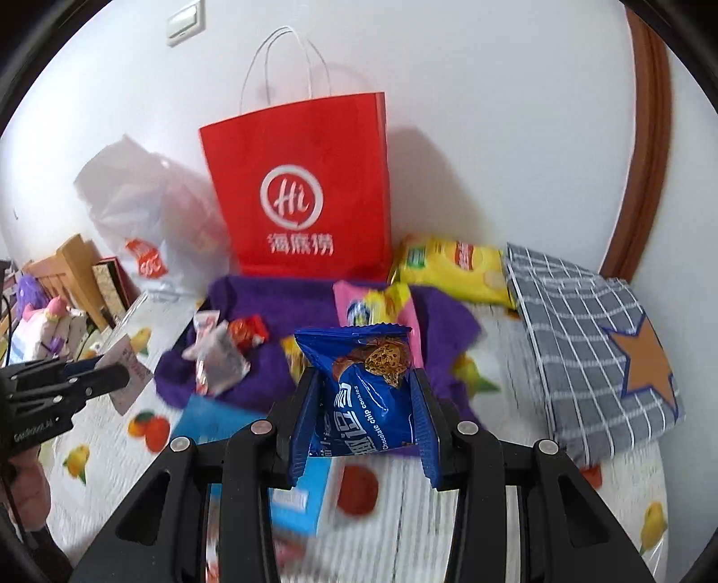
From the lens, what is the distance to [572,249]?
408 mm

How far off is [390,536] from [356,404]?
17.4 cm

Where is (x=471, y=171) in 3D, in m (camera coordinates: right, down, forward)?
(0.165, -0.206, 0.366)

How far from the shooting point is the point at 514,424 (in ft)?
0.778

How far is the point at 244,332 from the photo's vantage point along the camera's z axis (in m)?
0.327

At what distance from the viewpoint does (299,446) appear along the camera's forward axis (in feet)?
0.248

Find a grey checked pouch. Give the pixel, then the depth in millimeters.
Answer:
[588,341], 281 millimeters

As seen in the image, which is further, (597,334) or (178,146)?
(178,146)

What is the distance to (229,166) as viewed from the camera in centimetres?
28.4

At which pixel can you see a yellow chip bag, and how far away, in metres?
(453, 264), 0.376 metres

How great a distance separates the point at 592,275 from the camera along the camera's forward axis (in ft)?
1.223

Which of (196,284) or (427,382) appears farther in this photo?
(196,284)

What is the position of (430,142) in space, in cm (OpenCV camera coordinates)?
(9.8, -24.1, 35.0)

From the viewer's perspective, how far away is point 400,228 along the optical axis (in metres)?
0.443

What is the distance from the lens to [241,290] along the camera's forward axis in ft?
1.313

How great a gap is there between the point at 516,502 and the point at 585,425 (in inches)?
4.16

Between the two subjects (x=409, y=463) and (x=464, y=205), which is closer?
(x=409, y=463)

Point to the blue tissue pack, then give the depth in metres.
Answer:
(216, 415), 0.204 metres

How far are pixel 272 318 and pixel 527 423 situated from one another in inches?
13.62

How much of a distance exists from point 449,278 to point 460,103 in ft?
0.859

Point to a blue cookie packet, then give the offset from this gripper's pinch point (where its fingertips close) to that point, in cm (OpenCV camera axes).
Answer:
(364, 381), offset (-0.1, -0.6, -2.2)
